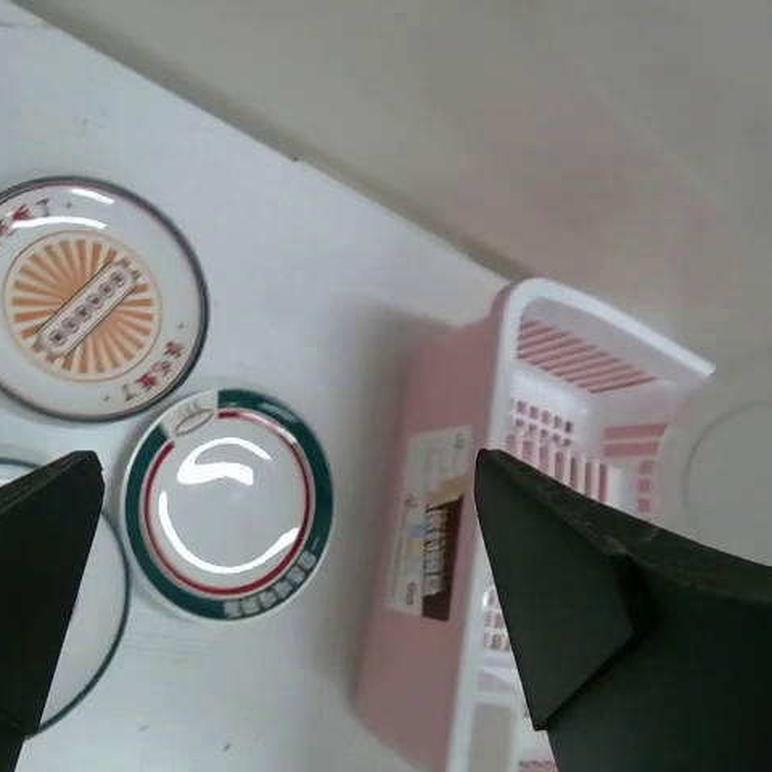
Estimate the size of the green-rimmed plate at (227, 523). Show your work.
Real span: about 17.5 cm
Opposite edges: (227, 390), (227, 620)
Span in the image = 620 - 390 = 230 px
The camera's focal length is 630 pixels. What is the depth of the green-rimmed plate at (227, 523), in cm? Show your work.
Distance = focal length * real span / span in the image = 630 * 17.5 / 230 = 47.9 cm
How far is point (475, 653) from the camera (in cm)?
41.5
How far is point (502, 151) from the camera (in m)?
0.525
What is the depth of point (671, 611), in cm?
7.0
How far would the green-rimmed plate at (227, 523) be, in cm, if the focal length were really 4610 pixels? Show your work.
Distance = focal length * real span / span in the image = 4610 * 17.5 / 230 = 350.8 cm
